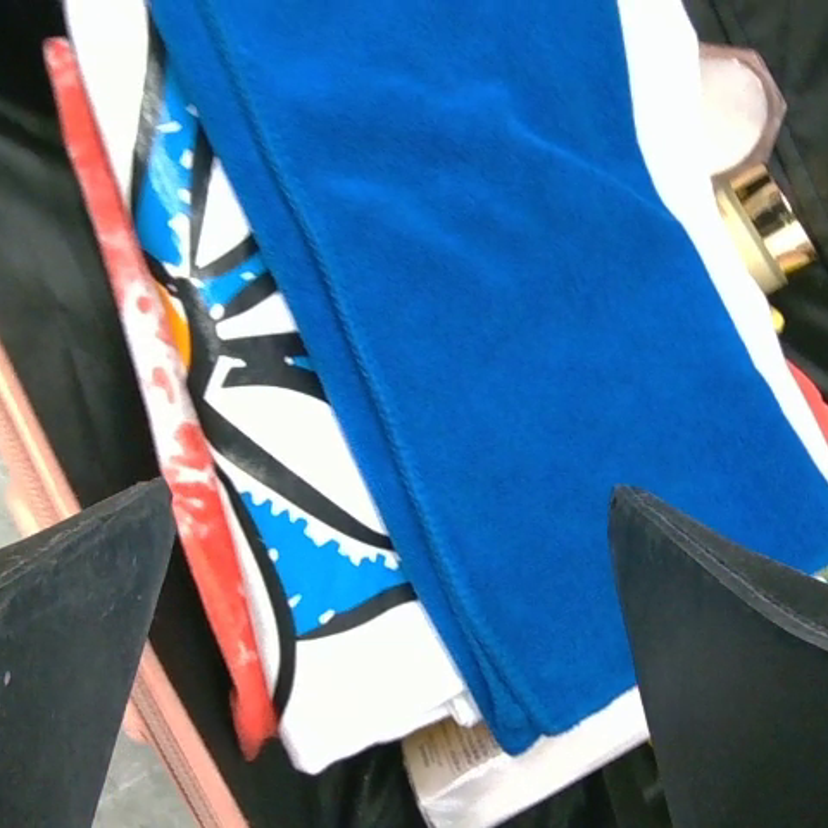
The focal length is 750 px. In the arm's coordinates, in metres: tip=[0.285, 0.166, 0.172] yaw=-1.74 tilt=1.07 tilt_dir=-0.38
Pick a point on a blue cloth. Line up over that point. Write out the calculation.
Blue cloth: pixel (530, 354)
Going straight down, the gripper lands at: (313, 511)
Error right in the picture ~ 0.070 m
Error up in the picture ~ 0.050 m
Picture right, in the arm's axes = (cos(yaw), sin(yaw)) = (cos(-1.74), sin(-1.74)) = (-0.168, -0.986)
Picture up, in the arm's axes = (-sin(yaw), cos(yaw)) = (0.986, -0.168)
Move = error right * picture right + error up * picture up = 0.070 * (-0.168, -0.986) + 0.050 * (0.986, -0.168) = (0.038, -0.077) m
Target = tip + move = (0.285, 0.166) + (0.038, -0.077) = (0.323, 0.089) m
Distance to move = sqrt(0.038**2 + (-0.077)**2) = 0.086 m
Lined up to begin with (within 0.02 m)? 0.086 >= 0.02, so no
